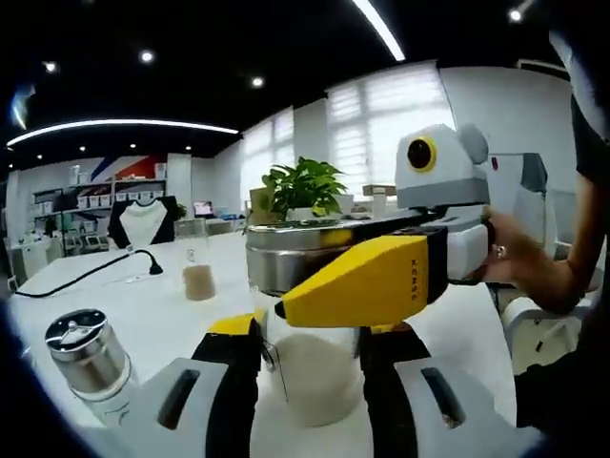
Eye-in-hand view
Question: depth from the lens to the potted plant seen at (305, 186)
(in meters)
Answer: 0.837

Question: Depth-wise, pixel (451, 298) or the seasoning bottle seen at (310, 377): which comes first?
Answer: seasoning bottle seen at (310, 377)

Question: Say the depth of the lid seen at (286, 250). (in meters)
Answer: 0.066

